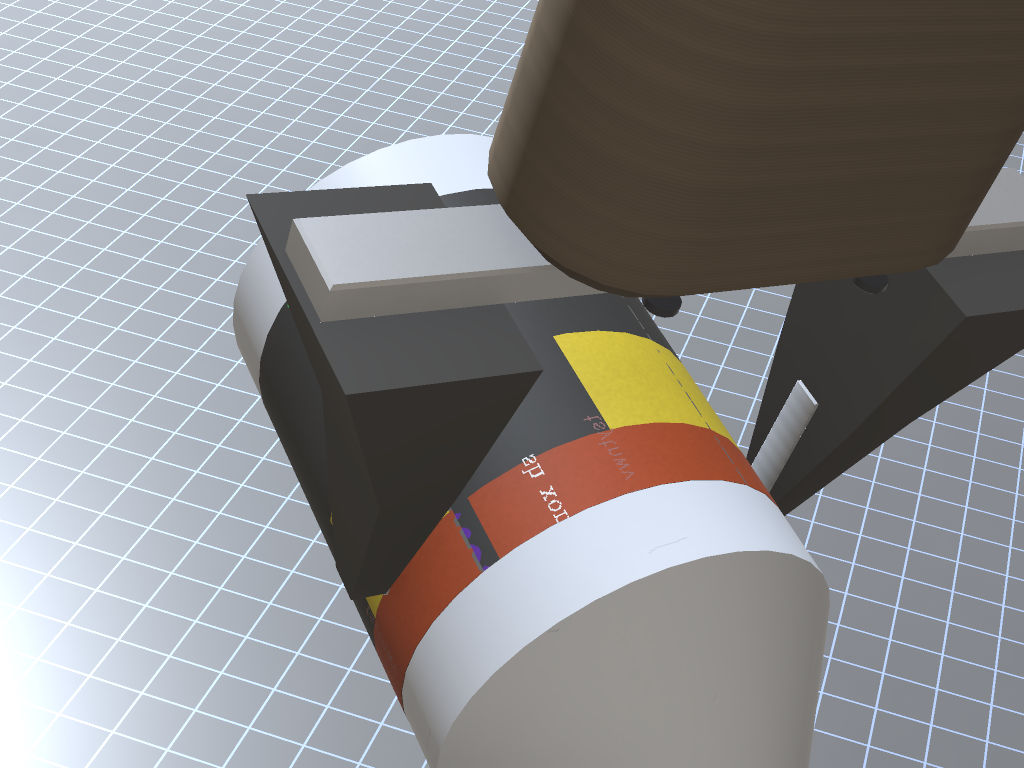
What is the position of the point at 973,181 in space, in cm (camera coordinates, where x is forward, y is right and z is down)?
(21.6, 5.9, -2.6)

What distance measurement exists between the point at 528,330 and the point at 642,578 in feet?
0.16

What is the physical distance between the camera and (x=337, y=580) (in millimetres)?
654

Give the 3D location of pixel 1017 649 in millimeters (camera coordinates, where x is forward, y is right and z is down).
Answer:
(663, 198, 104)

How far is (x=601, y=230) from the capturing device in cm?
19.9

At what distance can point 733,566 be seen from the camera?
24.0 centimetres

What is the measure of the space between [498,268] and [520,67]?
0.080ft

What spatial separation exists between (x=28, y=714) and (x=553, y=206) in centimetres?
43.6

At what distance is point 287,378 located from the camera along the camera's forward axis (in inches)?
11.17

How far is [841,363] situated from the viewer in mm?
264

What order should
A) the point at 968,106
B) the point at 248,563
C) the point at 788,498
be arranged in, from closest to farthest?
1. the point at 968,106
2. the point at 788,498
3. the point at 248,563

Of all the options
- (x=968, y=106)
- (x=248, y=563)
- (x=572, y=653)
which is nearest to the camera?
(x=968, y=106)

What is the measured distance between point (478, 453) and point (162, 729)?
39.3cm

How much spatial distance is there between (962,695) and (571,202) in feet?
1.60

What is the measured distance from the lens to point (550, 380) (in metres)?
0.26

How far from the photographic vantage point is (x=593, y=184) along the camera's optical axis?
196 mm

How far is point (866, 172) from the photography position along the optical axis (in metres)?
0.20

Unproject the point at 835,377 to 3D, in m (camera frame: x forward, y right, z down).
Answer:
(0.265, 0.051, -0.001)

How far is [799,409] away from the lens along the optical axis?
0.27m

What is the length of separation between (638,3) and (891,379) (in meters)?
0.09

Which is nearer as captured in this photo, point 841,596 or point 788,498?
point 788,498

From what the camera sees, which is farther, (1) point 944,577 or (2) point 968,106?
(1) point 944,577

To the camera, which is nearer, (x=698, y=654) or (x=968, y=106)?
(x=968, y=106)
